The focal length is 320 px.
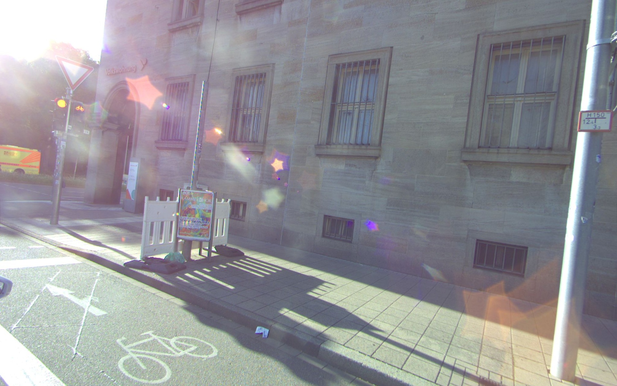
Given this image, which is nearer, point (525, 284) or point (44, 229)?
point (525, 284)

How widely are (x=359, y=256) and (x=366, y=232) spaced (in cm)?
54

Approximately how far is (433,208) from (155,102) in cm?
1042

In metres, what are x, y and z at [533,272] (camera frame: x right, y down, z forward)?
(3.93, 1.19, 5.56)

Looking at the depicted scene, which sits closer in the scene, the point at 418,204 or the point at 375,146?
the point at 418,204

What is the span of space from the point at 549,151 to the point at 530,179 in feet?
1.95

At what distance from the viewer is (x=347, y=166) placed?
7.50m

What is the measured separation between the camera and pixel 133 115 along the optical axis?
14.7 meters

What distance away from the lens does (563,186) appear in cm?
543

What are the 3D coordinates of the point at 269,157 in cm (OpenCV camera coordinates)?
(-111, -116, 875)

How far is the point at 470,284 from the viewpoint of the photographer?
6043 mm

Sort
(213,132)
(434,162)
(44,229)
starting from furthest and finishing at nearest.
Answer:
(213,132), (44,229), (434,162)

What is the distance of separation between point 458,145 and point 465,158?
0.33 metres

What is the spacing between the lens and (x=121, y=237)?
7.50 meters

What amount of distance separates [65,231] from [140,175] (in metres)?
3.81

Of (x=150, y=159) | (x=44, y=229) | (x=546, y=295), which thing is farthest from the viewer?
(x=150, y=159)

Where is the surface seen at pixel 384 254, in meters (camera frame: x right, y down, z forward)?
(1.62, 1.10, 6.91)

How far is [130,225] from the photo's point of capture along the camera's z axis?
933 cm

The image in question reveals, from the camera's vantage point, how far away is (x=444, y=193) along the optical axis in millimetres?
6383

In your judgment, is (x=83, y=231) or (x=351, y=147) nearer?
(x=351, y=147)

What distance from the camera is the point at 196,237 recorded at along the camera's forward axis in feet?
19.0

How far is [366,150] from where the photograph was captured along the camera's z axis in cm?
719

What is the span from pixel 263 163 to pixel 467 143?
5.14 meters
